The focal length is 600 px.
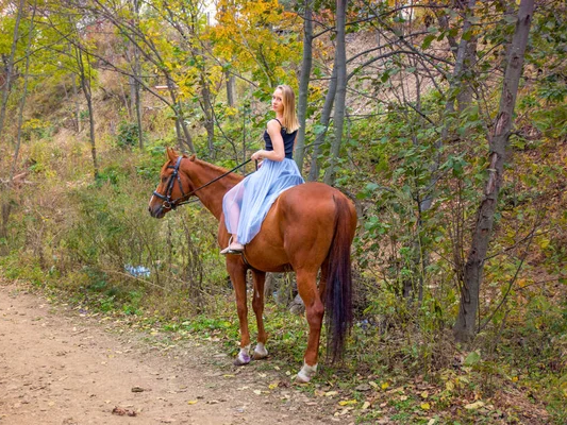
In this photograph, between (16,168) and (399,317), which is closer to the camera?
(399,317)

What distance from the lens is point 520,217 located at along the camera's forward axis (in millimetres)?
5678

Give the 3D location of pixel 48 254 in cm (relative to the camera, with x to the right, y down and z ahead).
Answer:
(-451, 81, 1148)

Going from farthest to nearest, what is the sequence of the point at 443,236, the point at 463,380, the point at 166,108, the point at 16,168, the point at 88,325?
1. the point at 16,168
2. the point at 166,108
3. the point at 88,325
4. the point at 443,236
5. the point at 463,380

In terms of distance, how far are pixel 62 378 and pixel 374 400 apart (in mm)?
3171

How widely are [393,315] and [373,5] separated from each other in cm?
431

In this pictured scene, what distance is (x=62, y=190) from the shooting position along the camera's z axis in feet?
44.9

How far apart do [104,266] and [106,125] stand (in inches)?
747

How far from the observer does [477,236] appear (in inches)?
207

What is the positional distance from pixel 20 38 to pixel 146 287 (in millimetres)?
10511

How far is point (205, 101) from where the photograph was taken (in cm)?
993

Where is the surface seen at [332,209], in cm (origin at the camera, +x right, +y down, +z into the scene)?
(44, -2, 538)

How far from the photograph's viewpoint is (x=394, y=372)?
213 inches

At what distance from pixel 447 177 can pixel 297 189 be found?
148 cm

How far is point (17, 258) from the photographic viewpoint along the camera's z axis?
1235 cm

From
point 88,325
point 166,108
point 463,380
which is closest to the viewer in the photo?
point 463,380

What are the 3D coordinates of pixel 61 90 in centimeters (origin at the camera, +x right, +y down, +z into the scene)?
(-1222, -669, 3288)

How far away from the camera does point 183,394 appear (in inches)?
217

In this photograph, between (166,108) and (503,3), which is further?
(166,108)

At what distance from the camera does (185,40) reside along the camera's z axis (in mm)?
10187

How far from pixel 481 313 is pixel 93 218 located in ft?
22.0

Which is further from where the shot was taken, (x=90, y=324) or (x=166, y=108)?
(x=166, y=108)

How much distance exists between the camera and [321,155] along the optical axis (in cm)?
695
